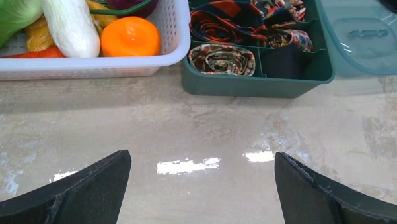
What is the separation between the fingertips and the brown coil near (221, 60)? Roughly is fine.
about 27 centimeters
